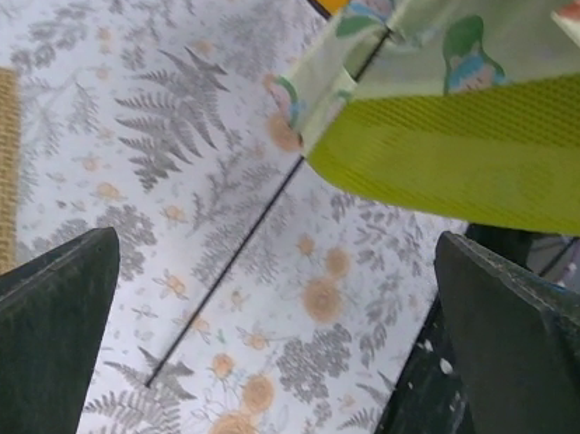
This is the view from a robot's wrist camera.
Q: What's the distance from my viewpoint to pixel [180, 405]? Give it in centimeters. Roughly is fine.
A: approximately 44 centimeters
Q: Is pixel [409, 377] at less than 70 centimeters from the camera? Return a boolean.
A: true
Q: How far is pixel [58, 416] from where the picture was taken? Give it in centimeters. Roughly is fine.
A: approximately 11 centimeters
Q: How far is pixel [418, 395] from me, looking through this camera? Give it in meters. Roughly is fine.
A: approximately 0.56 meters
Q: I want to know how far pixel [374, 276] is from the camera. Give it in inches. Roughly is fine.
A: approximately 22 inches
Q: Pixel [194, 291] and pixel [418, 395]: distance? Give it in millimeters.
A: approximately 251 millimeters
